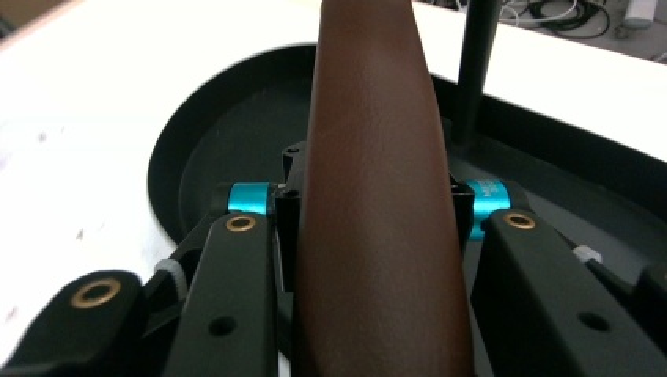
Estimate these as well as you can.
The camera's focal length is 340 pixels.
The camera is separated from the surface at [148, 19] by 33.8 cm.
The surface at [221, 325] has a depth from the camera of 5.2 cm.
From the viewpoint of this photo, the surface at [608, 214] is 15.6 cm away.
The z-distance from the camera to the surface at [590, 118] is 20.0 cm.
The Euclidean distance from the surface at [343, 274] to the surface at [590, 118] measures 21.0 cm.
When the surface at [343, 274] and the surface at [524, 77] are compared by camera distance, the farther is the surface at [524, 77].
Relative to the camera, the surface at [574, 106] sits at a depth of 20.7 cm.
